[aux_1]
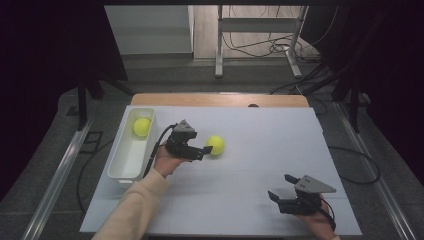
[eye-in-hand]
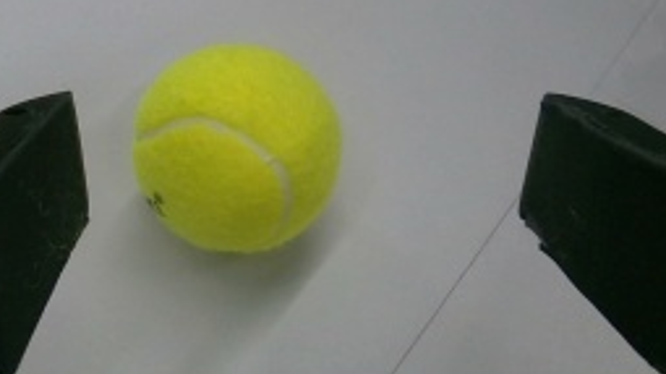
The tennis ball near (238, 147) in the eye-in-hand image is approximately 6.2 cm in width.
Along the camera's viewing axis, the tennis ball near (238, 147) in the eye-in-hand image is 15.4 cm out.
